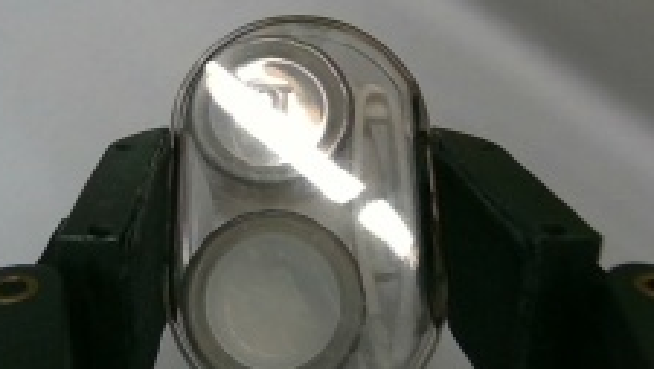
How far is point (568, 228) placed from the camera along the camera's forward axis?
0.07m

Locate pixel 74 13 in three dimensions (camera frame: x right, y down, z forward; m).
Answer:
(-0.074, -0.050, 0.175)

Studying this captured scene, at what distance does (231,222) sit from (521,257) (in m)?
0.03

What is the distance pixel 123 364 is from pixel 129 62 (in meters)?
0.12

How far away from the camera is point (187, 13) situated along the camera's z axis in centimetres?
18.0

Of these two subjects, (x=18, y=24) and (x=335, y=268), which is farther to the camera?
(x=18, y=24)

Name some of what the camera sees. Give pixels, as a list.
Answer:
- clear case (300, 219)

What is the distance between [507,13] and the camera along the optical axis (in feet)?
0.64

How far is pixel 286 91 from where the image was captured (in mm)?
84

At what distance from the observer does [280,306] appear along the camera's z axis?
76 mm

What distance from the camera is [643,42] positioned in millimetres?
195

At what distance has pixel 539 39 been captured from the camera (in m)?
0.19

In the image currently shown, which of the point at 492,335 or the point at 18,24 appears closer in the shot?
the point at 492,335

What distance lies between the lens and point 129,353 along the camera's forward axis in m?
0.07

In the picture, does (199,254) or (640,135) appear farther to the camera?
(640,135)

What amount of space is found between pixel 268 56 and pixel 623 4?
0.16 meters

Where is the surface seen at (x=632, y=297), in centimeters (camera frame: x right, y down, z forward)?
(3.0, 1.1, 6.8)
